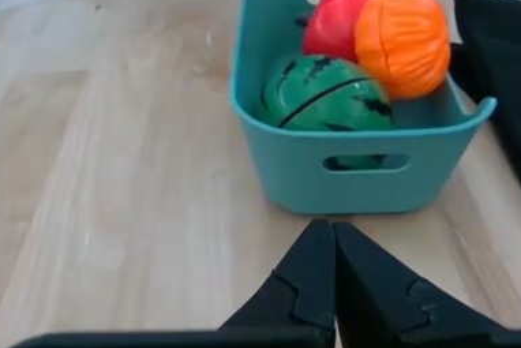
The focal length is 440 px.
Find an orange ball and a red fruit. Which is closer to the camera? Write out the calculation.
Orange ball: pixel (403, 30), depth ~ 19.2 cm
Red fruit: pixel (329, 33), depth ~ 22.4 cm
Depths: 19.2 < 22.4
Closer: orange ball
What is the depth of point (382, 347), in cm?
6.6
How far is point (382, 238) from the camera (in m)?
0.20
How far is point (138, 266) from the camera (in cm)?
18.9
